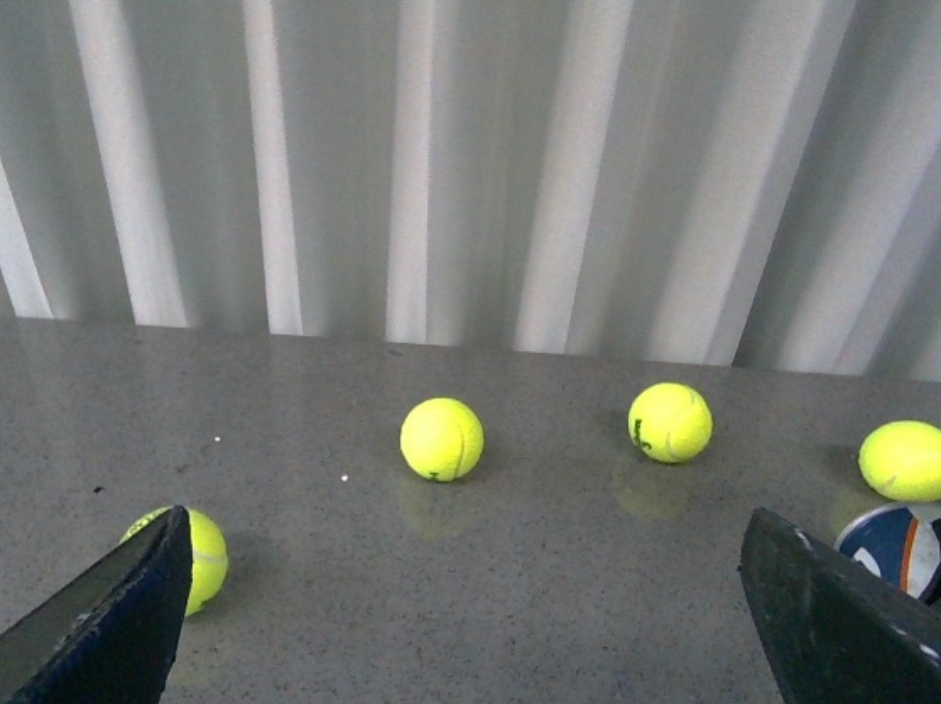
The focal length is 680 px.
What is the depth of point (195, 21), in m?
0.62
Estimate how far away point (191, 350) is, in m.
0.74
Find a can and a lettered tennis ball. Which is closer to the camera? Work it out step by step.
Can: pixel (894, 541), depth ~ 40.2 cm
Lettered tennis ball: pixel (440, 431), depth ~ 52.9 cm
Compare the depths: 40.2 < 52.9
Closer to the camera: can
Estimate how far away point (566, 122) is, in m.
0.64
